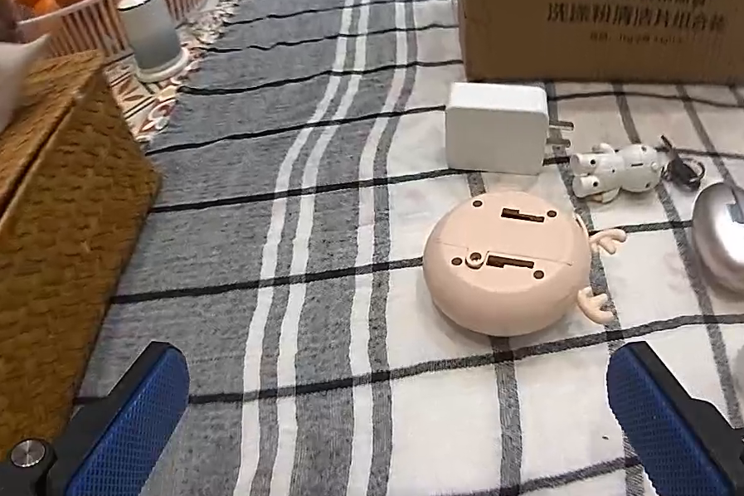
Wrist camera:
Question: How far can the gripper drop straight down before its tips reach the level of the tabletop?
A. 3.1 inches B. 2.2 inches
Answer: A

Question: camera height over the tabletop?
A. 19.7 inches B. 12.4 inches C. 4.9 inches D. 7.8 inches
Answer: D

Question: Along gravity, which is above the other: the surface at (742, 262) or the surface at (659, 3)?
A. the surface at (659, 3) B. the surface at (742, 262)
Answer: A

